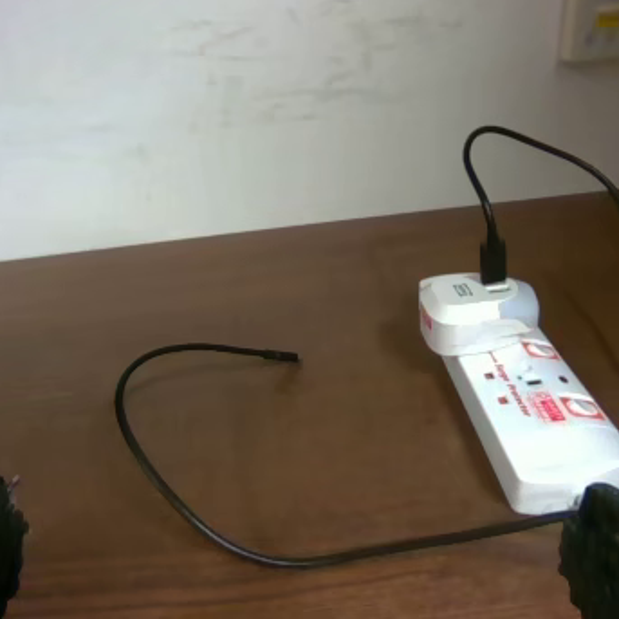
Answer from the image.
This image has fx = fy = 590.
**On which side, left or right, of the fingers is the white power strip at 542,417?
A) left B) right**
B) right

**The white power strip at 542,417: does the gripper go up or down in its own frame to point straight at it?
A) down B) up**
A) down

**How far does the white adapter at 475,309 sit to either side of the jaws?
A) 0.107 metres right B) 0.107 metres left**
A) 0.107 metres right

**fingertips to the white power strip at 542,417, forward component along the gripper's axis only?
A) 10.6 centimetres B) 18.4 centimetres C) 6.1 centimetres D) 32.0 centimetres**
B) 18.4 centimetres

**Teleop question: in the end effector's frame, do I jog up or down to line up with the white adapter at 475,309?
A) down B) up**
A) down

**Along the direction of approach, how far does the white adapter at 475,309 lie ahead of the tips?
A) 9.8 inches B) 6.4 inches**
A) 9.8 inches

